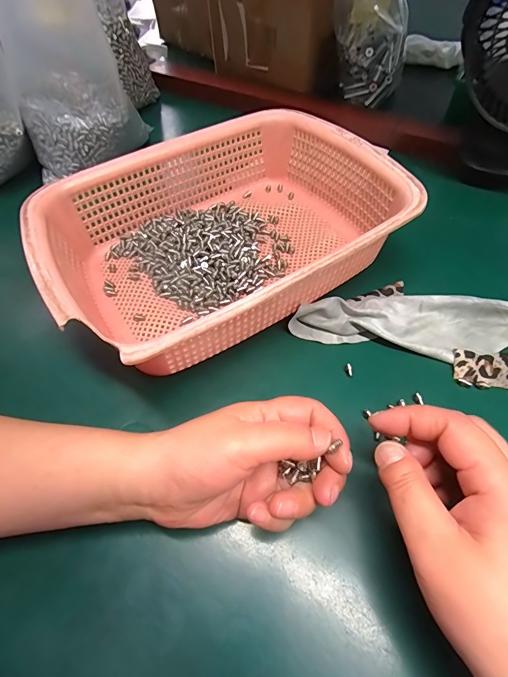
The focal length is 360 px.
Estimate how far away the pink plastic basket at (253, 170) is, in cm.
31.9
